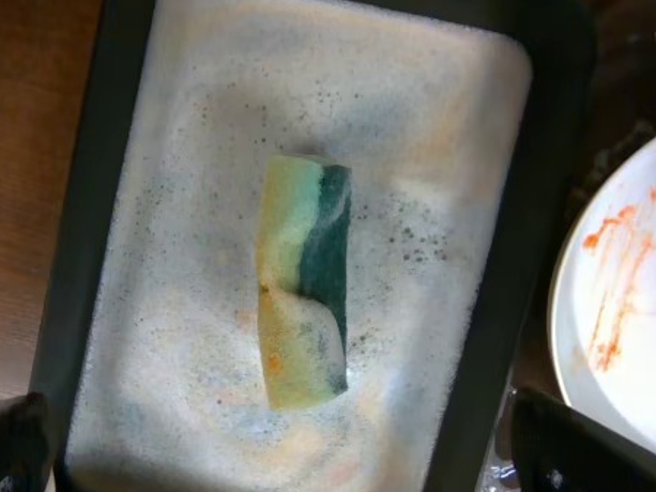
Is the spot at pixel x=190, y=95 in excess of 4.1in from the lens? yes
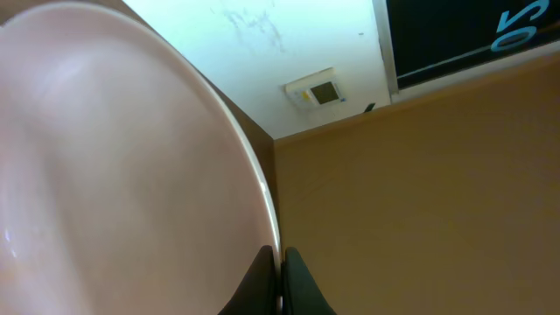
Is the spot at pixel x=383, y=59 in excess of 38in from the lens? no
